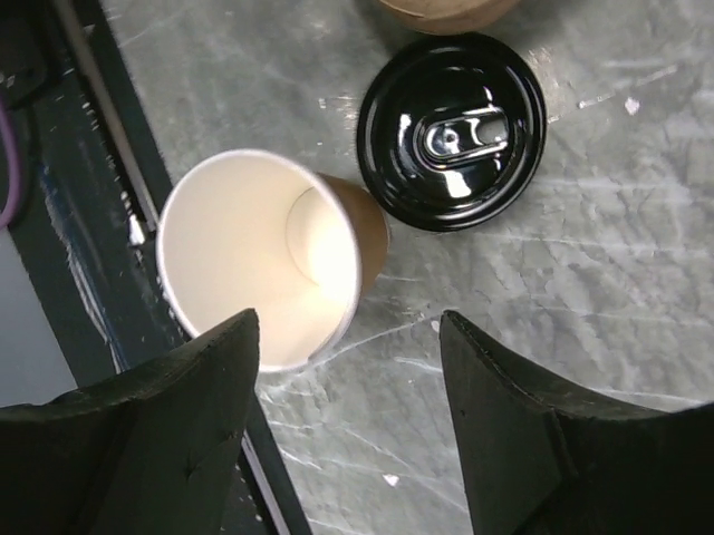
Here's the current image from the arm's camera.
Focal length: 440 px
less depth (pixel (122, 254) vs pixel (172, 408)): pixel (172, 408)
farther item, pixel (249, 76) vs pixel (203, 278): pixel (249, 76)
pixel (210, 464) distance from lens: 10.3 centimetres
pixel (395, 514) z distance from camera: 27.9 centimetres
